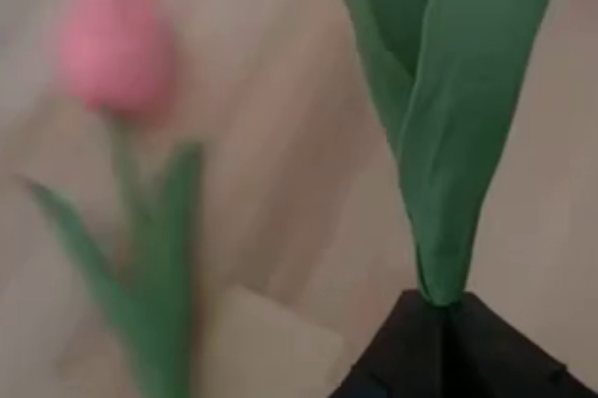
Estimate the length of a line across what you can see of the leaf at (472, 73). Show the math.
Physical span ≈ 1.6 cm
Endpoints: (422, 57), (518, 88)
Span in pixels = √((518 - 422)² + (88 - 57)²) = 101 px
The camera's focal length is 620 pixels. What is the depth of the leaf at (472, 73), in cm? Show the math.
Distance from the camera = focal length · physical span / span in pixels = 620 · 1.6 / 101 = 9.8 cm
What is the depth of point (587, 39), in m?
0.210
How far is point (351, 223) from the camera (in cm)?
20.2
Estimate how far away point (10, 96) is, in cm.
22.2
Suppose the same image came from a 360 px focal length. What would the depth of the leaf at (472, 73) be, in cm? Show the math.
Distance from the camera = focal length · physical span / span in pixels = 360 · 1.6 / 101 = 5.7 cm
